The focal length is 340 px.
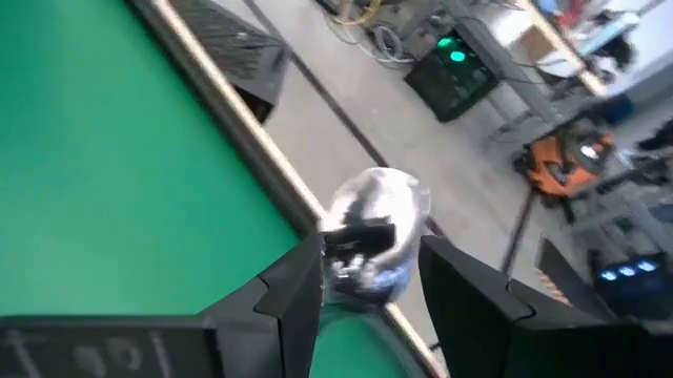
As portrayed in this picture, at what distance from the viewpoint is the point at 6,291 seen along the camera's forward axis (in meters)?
0.196

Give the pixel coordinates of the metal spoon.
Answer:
(370, 225)

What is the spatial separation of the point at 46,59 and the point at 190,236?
187 millimetres

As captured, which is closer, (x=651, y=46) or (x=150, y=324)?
(x=150, y=324)

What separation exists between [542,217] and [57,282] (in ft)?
9.949

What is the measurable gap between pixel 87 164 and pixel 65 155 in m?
0.015

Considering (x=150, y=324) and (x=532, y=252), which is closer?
(x=150, y=324)

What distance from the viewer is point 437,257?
0.089 m

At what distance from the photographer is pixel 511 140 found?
9.334ft

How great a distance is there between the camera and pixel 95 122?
27.1cm

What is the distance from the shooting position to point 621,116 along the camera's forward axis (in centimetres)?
300.5

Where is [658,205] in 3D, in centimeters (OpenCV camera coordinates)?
(236.8, 9.9, 251.3)

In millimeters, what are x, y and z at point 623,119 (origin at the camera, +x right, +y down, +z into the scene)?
(2519, -647, 3008)

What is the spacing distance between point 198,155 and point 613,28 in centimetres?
263.2

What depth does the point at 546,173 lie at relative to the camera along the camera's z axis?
268.8cm

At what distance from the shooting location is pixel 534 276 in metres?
2.191

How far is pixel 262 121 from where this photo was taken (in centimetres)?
84.3

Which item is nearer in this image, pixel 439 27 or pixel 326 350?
pixel 326 350
